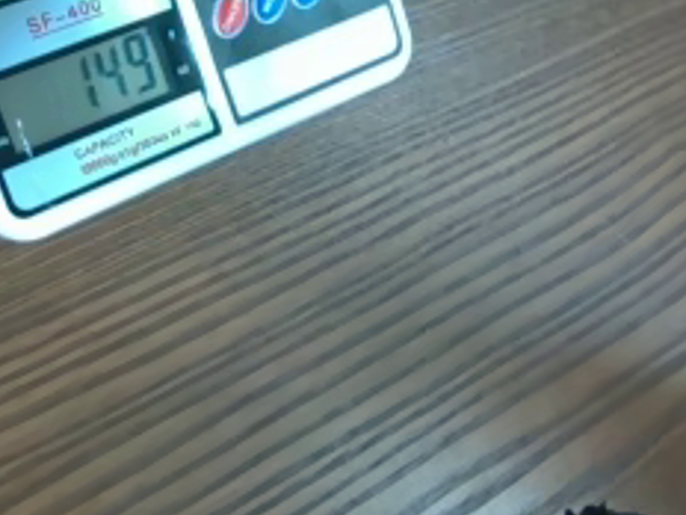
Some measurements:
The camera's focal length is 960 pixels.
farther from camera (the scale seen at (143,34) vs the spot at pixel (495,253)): spot at pixel (495,253)
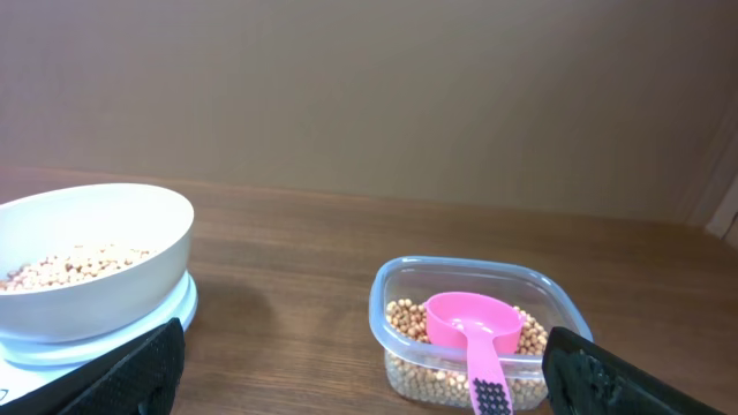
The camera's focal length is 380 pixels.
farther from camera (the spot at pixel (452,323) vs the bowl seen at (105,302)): spot at pixel (452,323)
